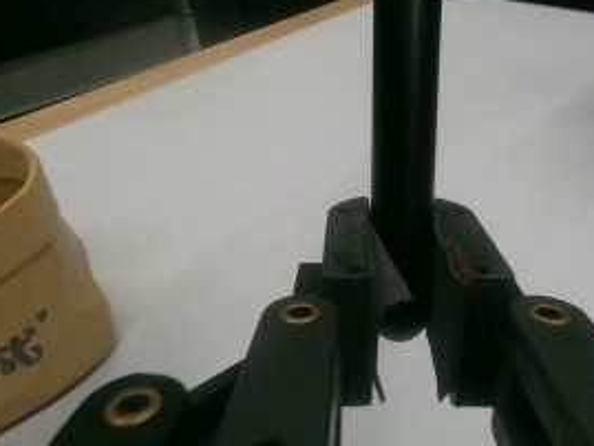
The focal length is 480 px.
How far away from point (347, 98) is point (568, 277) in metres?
0.206

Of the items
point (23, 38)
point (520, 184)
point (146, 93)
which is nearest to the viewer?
point (520, 184)

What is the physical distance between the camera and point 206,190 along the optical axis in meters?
0.273

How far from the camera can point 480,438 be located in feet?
0.477

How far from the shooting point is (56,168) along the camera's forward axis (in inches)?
12.26

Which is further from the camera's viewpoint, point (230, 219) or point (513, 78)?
point (513, 78)

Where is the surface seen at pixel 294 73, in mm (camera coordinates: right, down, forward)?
(-1, -121, 390)

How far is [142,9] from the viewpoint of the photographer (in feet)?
5.291

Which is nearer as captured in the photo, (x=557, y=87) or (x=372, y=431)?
(x=372, y=431)

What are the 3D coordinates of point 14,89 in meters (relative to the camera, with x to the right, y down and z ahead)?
(-0.824, -0.394, 1.487)

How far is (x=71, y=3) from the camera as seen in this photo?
1.487 meters

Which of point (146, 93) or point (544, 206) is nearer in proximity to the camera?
point (544, 206)

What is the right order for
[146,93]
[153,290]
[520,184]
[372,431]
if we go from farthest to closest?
[146,93], [520,184], [153,290], [372,431]

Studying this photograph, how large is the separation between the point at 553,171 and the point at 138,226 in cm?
22.3

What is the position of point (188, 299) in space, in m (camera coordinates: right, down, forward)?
(-0.045, 0.032, 0.209)

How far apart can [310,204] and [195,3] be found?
1728 millimetres

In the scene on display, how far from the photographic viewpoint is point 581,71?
342 mm

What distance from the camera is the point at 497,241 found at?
0.211 m

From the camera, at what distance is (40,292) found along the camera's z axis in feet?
0.523

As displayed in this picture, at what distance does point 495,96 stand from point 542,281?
18.0 cm

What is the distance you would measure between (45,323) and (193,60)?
39.0 cm

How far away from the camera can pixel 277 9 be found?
6.766 ft

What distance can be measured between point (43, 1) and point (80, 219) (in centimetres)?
147.3
